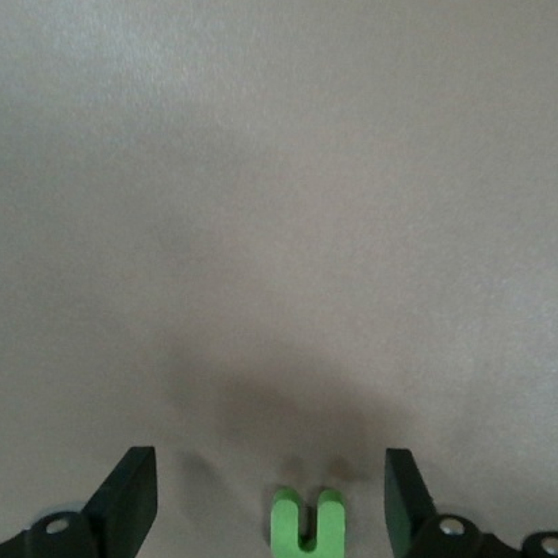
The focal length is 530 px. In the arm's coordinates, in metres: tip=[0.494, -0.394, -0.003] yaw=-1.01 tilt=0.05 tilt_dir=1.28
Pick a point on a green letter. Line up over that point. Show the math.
Green letter: at (331, 534)
Spot straight below the gripper: (269, 487)
Error right in the picture ≈ 0.019 m
Error up in the picture ≈ -0.011 m
Picture right, in the arm's axes = (cos(yaw), sin(yaw)) = (cos(-1.01), sin(-1.01)) = (0.532, -0.847)
Picture up, in the arm's axes = (-sin(yaw), cos(yaw)) = (0.847, 0.532)
Move = error right × picture right + error up × picture up = 0.019 × (0.532, -0.847) + (-0.011) × (0.847, 0.532) = (0.001, -0.022) m
Target = tip + move = (0.494, -0.394) + (0.001, -0.022) = (0.495, -0.416) m
Length of the move = √(0.001² + (-0.022)²) = 0.022 m
Lined up before the move (within 0.02 m)? 0.022 ≥ 0.02, so no
